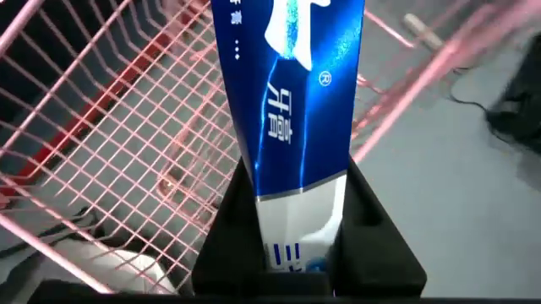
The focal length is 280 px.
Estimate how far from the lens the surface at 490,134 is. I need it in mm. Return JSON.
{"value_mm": 1077}
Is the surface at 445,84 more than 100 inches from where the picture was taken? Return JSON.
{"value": false}
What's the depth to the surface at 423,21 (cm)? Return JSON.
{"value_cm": 112.7}
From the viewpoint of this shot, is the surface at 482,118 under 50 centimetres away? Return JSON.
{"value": false}
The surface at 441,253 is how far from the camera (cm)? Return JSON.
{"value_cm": 100.7}
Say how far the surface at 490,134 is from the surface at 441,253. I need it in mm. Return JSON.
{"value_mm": 509}
